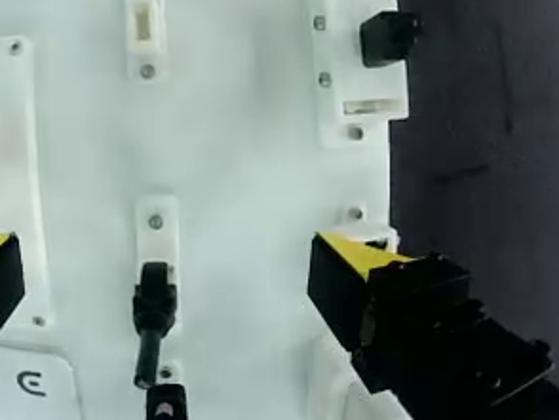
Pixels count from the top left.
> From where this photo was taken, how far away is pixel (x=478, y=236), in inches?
Its depth is about 7.6 in.
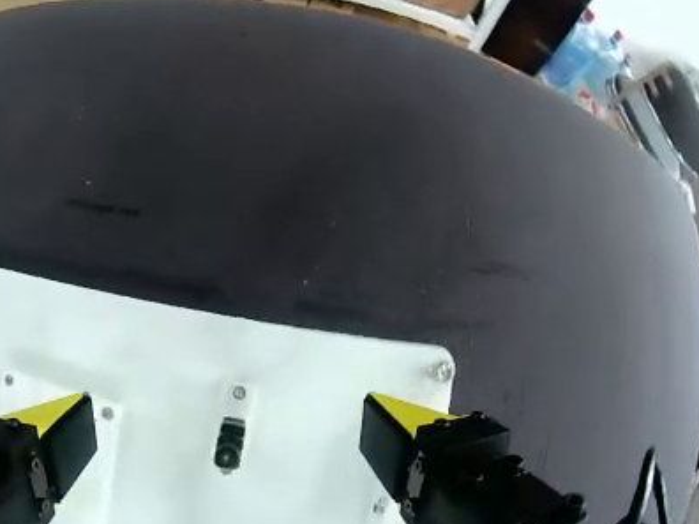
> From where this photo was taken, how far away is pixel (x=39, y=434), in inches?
Its depth is about 2.1 in.
